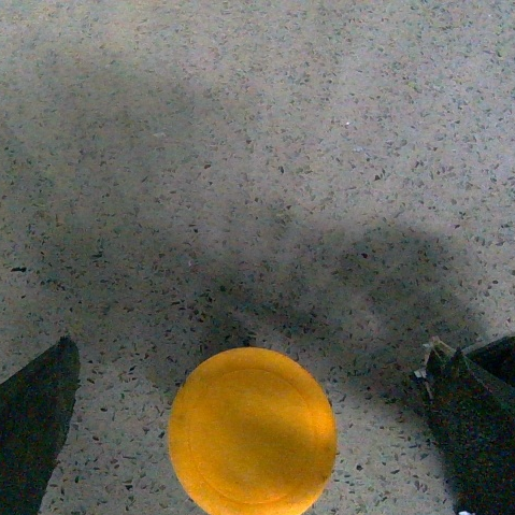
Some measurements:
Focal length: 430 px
Q1. how much distance between gripper fingers and the yellow button at column 252, row 434
Tell me briefly.
A1. The fingertips are 19 mm from the yellow button at column 252, row 434.

